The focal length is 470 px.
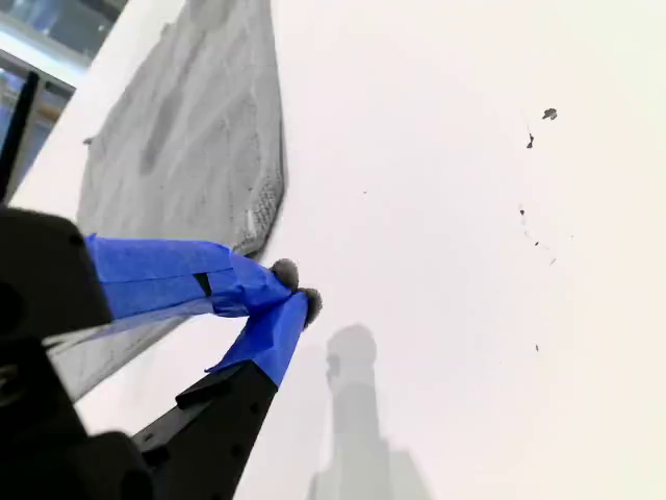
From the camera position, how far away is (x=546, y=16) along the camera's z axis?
143mm

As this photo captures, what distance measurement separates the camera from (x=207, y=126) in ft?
0.988

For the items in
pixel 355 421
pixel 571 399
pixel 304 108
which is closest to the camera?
pixel 571 399

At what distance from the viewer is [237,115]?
0.273 m

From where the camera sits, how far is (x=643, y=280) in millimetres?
105

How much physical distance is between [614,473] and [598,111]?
87mm

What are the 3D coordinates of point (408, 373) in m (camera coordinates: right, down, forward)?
(0.022, 0.037, 0.142)

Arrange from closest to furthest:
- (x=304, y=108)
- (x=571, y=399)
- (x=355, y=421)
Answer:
(x=571, y=399)
(x=355, y=421)
(x=304, y=108)

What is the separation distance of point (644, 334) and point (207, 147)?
9.93 inches

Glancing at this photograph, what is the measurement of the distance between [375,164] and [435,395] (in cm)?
8.8

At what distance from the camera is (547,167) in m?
0.128

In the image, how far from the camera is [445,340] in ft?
0.447

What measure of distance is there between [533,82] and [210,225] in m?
0.176

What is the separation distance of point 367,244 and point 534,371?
72 millimetres

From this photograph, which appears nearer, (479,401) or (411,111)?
(479,401)

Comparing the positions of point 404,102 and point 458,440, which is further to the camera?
point 404,102

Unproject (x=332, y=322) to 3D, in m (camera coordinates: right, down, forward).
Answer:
(-0.002, 0.026, 0.170)

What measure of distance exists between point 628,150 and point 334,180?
10.7cm

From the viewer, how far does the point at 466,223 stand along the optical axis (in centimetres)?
14.3

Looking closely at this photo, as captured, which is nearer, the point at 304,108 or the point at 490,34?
the point at 490,34

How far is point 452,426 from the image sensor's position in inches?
5.02

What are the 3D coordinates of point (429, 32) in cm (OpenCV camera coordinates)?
(3.5, -8.3, 18.1)

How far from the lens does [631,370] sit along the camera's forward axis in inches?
4.01
